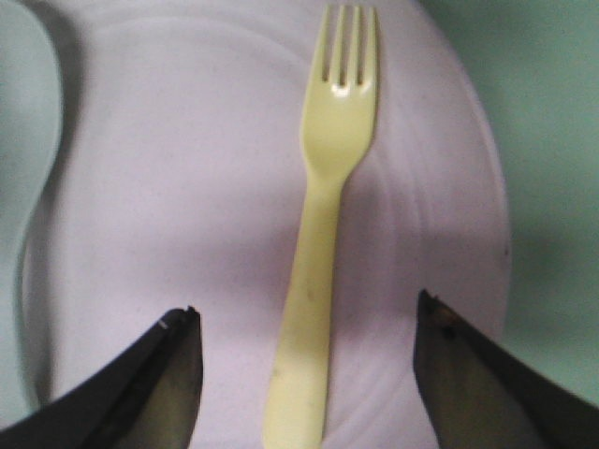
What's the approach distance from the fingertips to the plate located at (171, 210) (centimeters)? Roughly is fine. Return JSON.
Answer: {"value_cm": 7}
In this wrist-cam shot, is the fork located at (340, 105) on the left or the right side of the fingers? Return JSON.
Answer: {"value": "right"}
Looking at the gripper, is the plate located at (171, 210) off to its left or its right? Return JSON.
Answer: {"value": "left"}
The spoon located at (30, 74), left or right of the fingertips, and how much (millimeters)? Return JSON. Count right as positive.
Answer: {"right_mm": -104}
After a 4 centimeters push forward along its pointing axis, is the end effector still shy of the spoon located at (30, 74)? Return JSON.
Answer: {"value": true}
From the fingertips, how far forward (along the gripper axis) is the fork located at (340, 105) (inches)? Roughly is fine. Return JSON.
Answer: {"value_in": 3}
